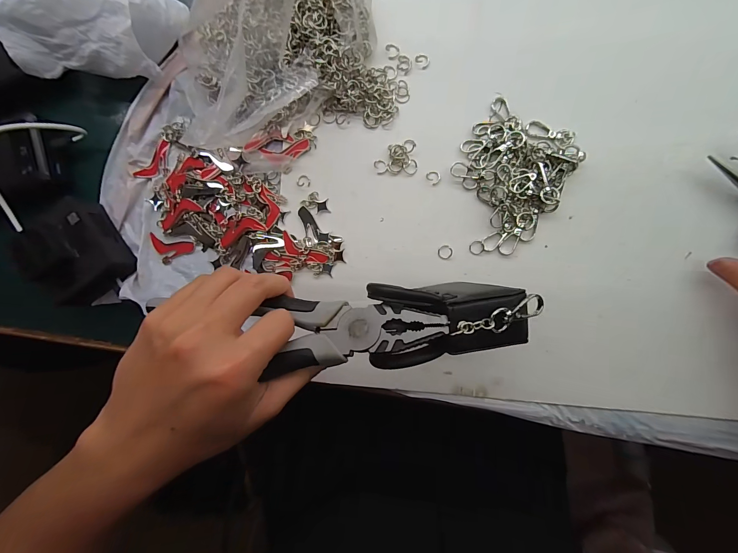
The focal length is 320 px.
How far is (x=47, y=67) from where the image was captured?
0.282m

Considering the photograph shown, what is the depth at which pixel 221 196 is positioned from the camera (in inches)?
11.78

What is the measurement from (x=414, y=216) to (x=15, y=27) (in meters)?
0.365

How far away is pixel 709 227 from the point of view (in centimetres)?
26.6

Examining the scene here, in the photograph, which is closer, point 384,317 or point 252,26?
point 384,317

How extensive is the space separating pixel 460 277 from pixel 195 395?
21.8cm

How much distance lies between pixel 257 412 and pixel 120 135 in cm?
30.2

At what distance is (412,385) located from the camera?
0.947 feet

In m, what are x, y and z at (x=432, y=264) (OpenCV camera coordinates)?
(0.057, -0.010, 0.286)

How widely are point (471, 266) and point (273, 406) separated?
0.195 meters

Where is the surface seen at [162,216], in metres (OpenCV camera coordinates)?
(-0.198, -0.058, 0.307)

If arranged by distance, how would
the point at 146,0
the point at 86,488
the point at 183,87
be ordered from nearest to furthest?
1. the point at 86,488
2. the point at 146,0
3. the point at 183,87

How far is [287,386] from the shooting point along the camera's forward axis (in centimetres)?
19.2

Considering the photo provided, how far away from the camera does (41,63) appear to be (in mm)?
280

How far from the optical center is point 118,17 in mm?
246

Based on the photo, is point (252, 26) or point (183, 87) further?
point (183, 87)

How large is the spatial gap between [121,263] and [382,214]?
24.4 cm

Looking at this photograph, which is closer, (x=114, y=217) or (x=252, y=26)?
(x=252, y=26)

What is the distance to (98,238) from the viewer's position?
0.285m

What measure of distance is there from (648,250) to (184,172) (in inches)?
16.62

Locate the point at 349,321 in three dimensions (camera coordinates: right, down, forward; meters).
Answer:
(-0.012, 0.027, 0.192)

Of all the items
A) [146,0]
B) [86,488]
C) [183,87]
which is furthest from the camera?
[183,87]

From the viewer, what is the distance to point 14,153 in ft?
0.954
